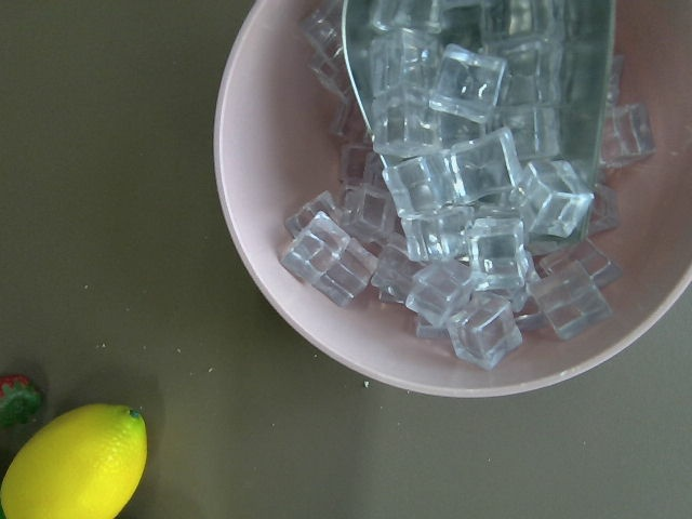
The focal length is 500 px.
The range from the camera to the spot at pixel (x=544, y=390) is 293 mm.
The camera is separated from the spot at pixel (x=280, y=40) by 224 mm.
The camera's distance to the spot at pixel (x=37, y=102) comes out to 324 mm.
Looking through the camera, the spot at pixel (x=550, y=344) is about 218 mm away.
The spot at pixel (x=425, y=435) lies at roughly 303 mm from the camera.
